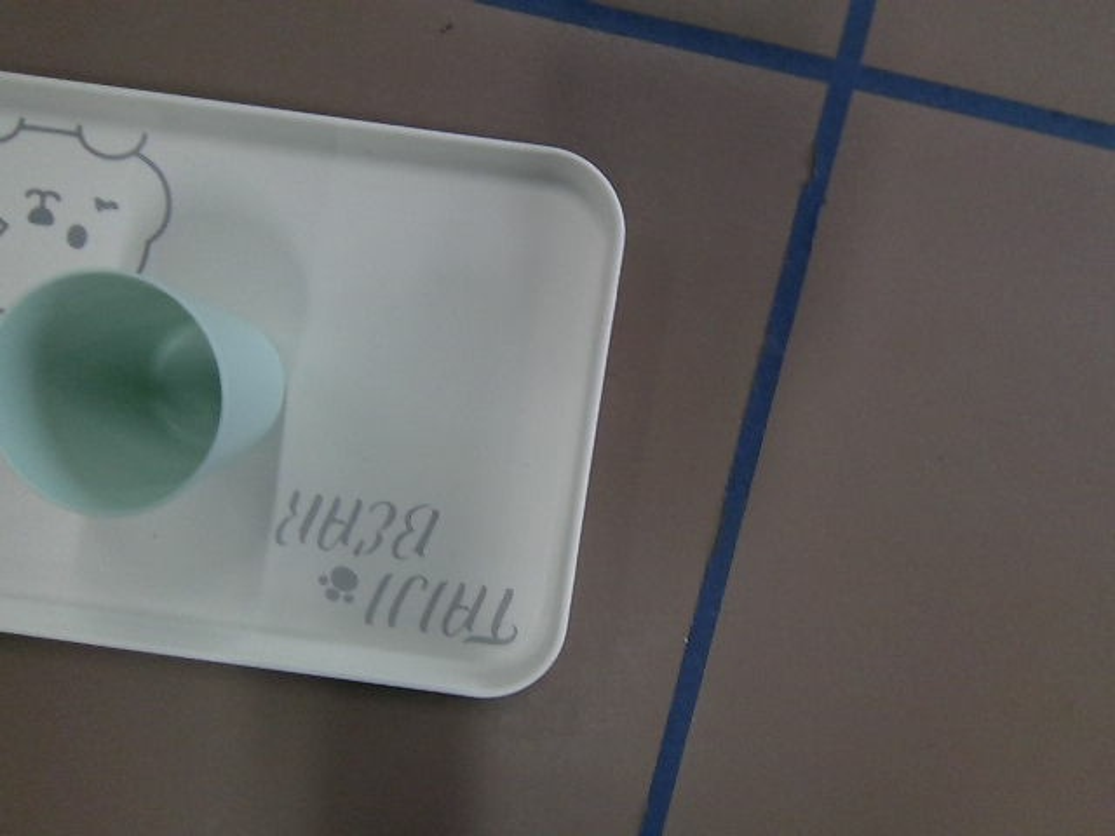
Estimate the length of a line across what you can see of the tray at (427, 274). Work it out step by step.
True size ~ 22.5 cm
Opposite edges: (242, 665), (317, 117)
Apparent size = sqrt((317 - 242)**2 + (665 - 117)**2) = 553 px
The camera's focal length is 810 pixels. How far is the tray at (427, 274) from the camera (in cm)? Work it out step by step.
Depth = focal length * true size / apparent size = 810 * 22.5 / 553 = 33.0 cm
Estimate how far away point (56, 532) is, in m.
0.334
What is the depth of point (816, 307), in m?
0.330
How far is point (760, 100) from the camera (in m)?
0.324
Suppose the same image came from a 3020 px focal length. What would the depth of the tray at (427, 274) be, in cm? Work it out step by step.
Depth = focal length * true size / apparent size = 3020 * 22.5 / 553 = 122.9 cm
